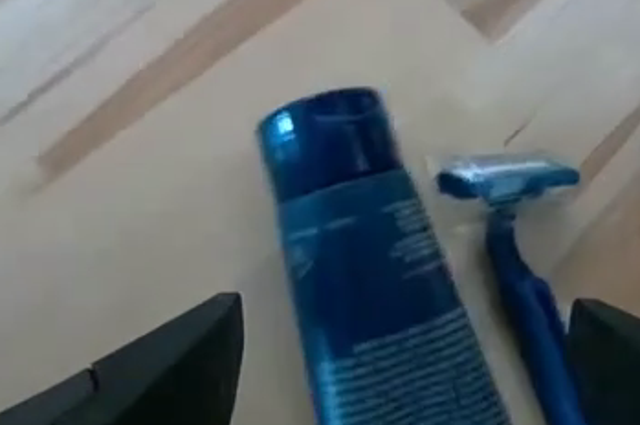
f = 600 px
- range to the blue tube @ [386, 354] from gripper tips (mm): 7
